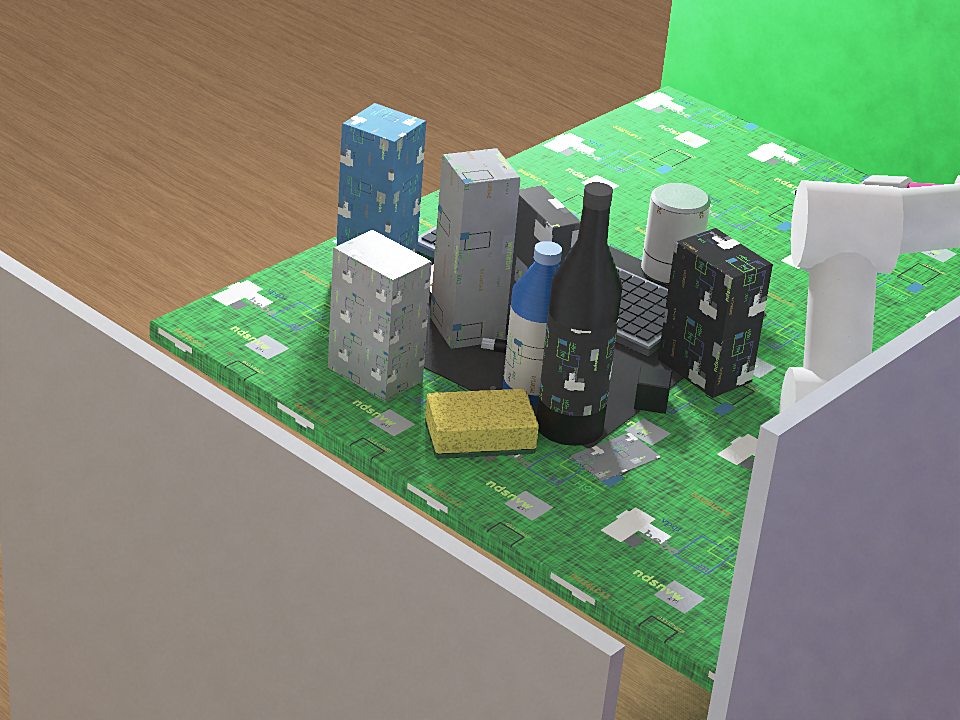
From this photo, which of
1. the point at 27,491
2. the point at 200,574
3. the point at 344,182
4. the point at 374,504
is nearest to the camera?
the point at 374,504

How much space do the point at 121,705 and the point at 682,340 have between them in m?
0.764

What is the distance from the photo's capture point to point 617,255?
2.699m

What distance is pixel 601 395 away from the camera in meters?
2.322

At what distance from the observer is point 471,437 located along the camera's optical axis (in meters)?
2.299

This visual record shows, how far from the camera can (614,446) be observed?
2.351 m

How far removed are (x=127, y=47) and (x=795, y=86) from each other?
2230 millimetres

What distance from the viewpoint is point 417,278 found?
233.5cm

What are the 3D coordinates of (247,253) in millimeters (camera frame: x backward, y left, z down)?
(-4088, 446, -204)

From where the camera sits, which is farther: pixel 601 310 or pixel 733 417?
pixel 733 417

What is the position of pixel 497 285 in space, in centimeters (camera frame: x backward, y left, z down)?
(-246.1, -2.0, -8.6)

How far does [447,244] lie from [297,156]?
203.2cm

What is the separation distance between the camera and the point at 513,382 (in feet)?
7.865

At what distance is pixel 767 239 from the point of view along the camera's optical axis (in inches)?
108.91

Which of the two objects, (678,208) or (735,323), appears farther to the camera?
(678,208)

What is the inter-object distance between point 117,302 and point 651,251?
1548mm

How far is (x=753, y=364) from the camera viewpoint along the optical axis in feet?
8.076
